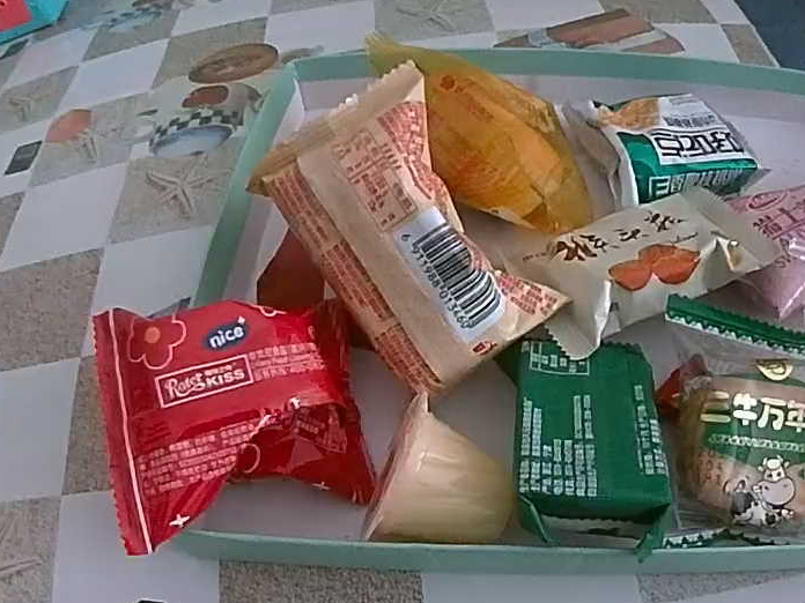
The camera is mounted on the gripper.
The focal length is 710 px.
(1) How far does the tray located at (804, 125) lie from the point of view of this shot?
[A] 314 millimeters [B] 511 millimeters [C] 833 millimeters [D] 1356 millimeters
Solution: A
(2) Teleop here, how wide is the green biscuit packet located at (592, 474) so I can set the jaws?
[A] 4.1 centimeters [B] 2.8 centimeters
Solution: A
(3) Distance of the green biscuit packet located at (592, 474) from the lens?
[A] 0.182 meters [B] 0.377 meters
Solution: A
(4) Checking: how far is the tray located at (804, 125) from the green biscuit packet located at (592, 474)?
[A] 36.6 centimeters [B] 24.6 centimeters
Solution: B
